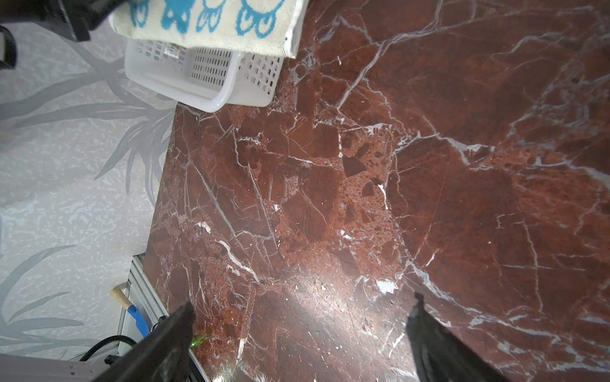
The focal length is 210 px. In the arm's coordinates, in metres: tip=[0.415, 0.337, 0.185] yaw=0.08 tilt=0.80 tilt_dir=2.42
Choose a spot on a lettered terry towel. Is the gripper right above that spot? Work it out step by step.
Lettered terry towel: pixel (259, 27)
Going straight down, the gripper lands at: (387, 252)
Error right in the picture ~ -0.073 m
Error up in the picture ~ 0.194 m
Picture right, in the arm's axes = (cos(yaw), sin(yaw)) = (cos(0.08), sin(0.08)) = (0.997, 0.080)
Picture up, in the arm's axes = (-sin(yaw), cos(yaw)) = (-0.080, 0.997)
Move = error right * picture right + error up * picture up = -0.073 * (0.997, 0.080) + 0.194 * (-0.080, 0.997) = (-0.088, 0.188) m
Goal = tip + move = (0.415, 0.337) + (-0.088, 0.188) = (0.327, 0.525) m
Length of the move = sqrt((-0.088)**2 + 0.188**2) = 0.208 m
Lined up (within 0.02 m)? 0.208 >= 0.02, so no
